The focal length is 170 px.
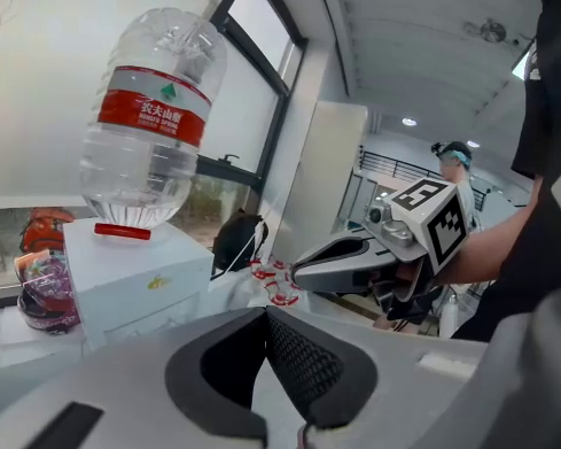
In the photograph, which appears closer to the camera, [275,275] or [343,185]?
[275,275]

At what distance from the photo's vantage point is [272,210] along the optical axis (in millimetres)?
1490

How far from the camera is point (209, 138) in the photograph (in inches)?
35.57

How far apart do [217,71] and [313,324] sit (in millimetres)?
437

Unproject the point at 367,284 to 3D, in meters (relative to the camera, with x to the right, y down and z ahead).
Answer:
(0.092, 0.063, 0.169)

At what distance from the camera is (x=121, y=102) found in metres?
0.165

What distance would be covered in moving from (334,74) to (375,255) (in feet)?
6.921

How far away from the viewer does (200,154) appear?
893mm

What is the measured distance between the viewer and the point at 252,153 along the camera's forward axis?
1.308 m

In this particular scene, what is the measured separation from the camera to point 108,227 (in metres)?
0.225

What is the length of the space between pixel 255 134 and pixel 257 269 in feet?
3.336

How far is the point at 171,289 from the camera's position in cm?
31.0

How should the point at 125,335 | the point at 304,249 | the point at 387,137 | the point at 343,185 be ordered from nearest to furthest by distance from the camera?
the point at 125,335, the point at 343,185, the point at 304,249, the point at 387,137

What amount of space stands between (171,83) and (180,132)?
0.280ft

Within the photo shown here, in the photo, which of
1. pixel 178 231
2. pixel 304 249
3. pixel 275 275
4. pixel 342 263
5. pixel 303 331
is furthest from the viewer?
pixel 304 249

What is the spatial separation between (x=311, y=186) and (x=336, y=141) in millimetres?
404

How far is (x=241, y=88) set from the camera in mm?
938

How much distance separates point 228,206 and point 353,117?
4.046 feet

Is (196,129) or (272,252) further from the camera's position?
(272,252)

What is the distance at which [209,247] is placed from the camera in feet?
4.367

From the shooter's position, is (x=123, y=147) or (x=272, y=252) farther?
(x=272, y=252)

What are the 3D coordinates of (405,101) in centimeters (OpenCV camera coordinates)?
(184.9, -174.4, 189.9)

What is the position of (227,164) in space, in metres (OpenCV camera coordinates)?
(-0.354, -0.405, 1.095)
